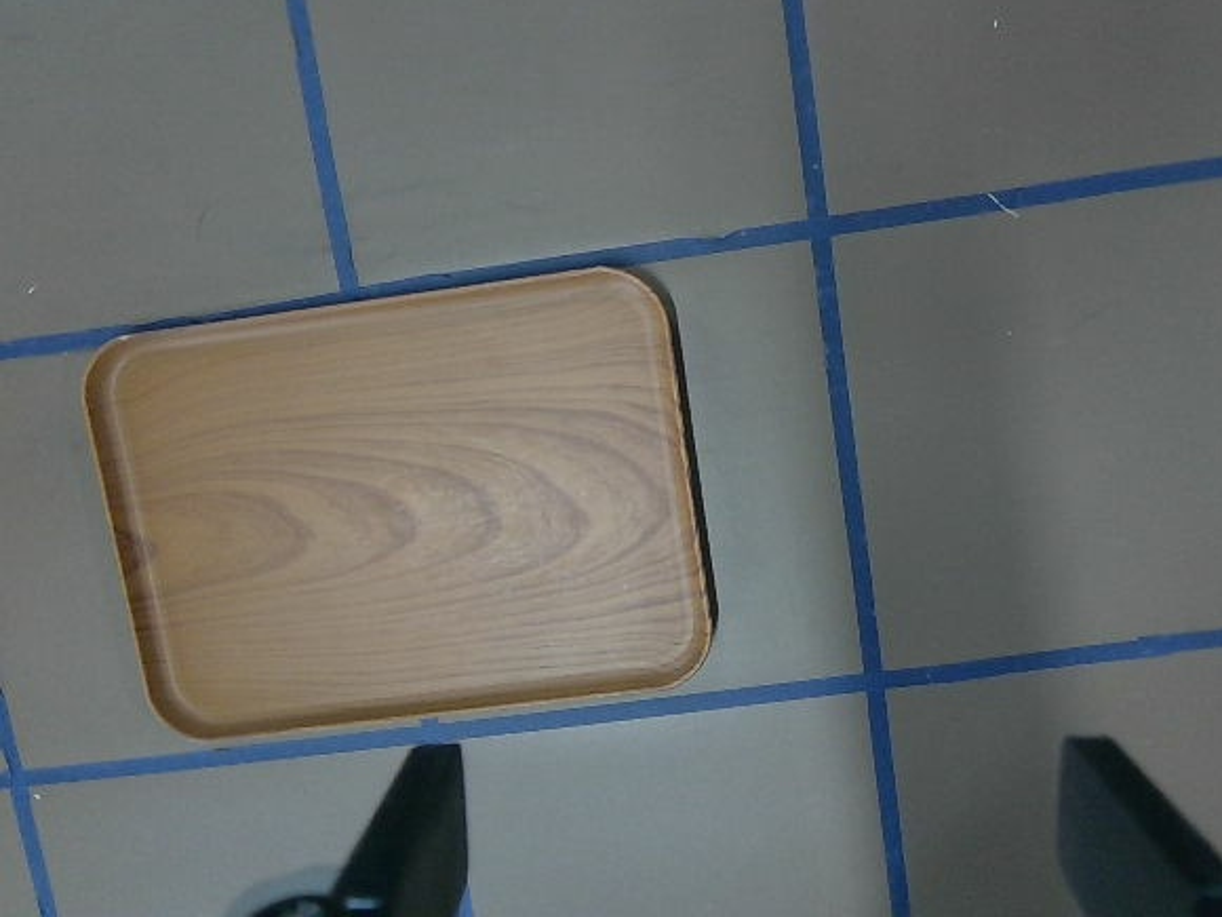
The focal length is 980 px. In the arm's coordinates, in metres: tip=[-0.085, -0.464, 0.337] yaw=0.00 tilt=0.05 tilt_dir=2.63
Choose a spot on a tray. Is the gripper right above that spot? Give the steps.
Tray: pixel (390, 506)
Where the gripper would land: (736, 463)
Gap right in the image: about -0.184 m
Gap up in the image: about -0.021 m
Image right, in the arm's axes = (cos(yaw), sin(yaw)) = (cos(0.00), sin(0.00)) = (1.000, 0.000)
Image up, in the arm's axes = (-sin(yaw), cos(yaw)) = (0.000, 1.000)
Move = gap right * image right + gap up * image up = -0.184 * (1.000, 0.000) + (-0.021) * (0.000, 1.000) = (-0.184, -0.021) m
Target = tip + move = (-0.085, -0.464) + (-0.184, -0.021) = (-0.269, -0.485) m
Length of the move = sqrt((-0.184)^2 + (-0.021)^2) = 0.185 m
Lined up (within 0.02 m)? 0.185 >= 0.02, so no
